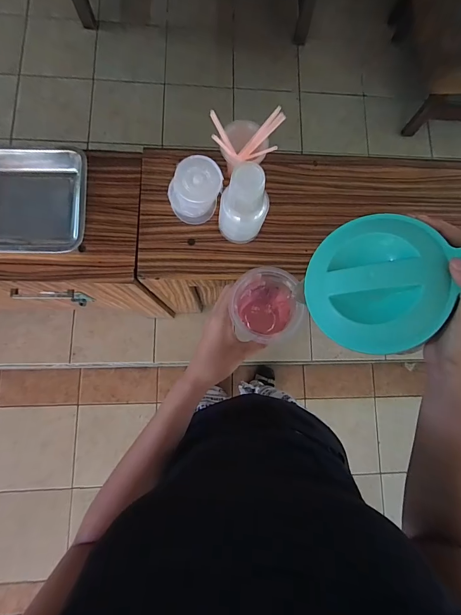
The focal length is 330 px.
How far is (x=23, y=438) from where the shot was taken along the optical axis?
1268mm

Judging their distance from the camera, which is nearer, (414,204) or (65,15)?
(414,204)

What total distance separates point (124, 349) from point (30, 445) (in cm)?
49.3

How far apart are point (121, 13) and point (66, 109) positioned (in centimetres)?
52.4

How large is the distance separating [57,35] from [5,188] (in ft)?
3.984

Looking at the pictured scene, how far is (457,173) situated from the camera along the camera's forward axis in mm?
733

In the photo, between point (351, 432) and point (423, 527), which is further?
point (351, 432)

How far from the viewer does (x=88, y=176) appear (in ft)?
2.212

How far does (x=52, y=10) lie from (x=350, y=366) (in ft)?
6.584

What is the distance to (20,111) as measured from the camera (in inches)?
54.25

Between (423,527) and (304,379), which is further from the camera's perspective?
(304,379)

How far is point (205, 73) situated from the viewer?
1416mm

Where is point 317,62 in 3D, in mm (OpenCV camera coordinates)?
(395, -1093, 1403)

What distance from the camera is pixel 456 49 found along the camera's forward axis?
3.463 feet

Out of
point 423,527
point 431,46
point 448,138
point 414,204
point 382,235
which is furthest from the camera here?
point 448,138

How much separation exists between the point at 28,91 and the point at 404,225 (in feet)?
5.587

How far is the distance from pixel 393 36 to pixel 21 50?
1.628 metres

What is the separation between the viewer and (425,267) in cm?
24.6

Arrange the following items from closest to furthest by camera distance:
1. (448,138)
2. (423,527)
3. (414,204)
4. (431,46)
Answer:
(423,527), (414,204), (431,46), (448,138)

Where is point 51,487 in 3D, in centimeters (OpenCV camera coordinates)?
(-64.4, 65.1, 126.9)

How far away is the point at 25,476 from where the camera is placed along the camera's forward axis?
1257 millimetres

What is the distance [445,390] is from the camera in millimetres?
269

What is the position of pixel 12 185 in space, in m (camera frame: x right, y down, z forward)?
(-0.444, -0.254, 0.698)
